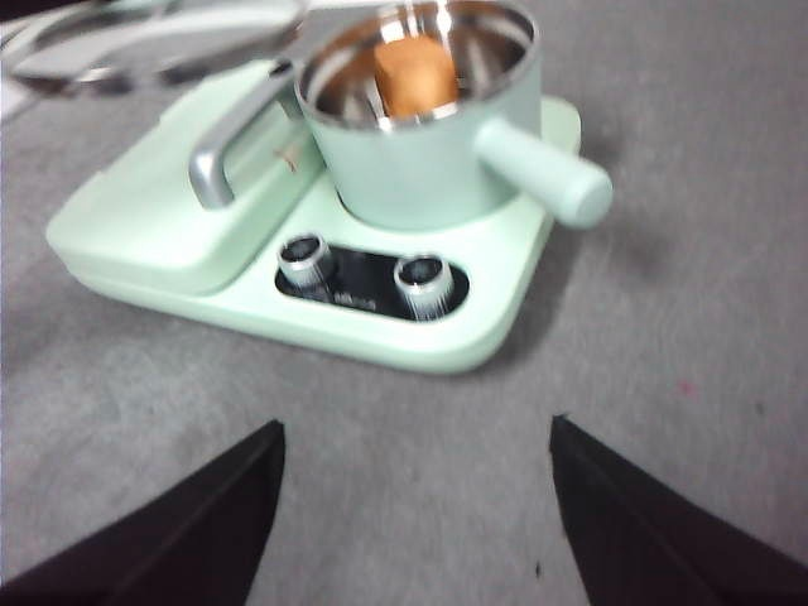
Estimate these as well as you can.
The left/right gap between the gripper fingers and the lid located at x=135, y=226 measures 19cm to the left.
In the gripper's frame, the handle located at x=573, y=188 sits relative to its pointing line, up or down, at 2cm up.
The lid located at x=135, y=226 sits 40cm from the camera.
Only counting the approach direction, the handle located at x=573, y=188 is forward of the fingertip plane by 18cm.
